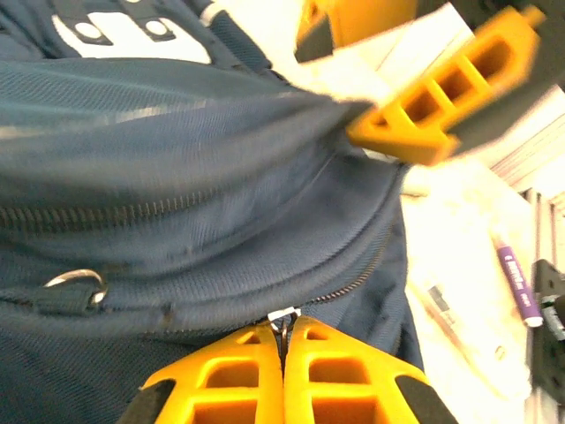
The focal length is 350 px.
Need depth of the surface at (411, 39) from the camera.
Its depth is about 0.610 metres.
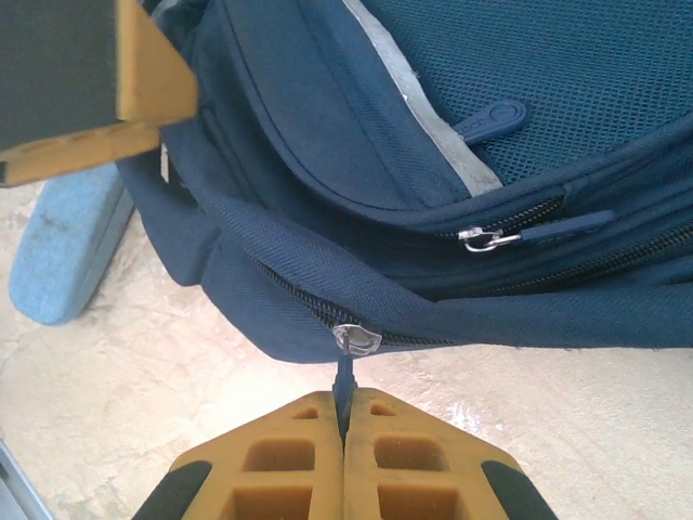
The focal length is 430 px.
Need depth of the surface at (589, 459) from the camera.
Its depth is about 0.191 metres.
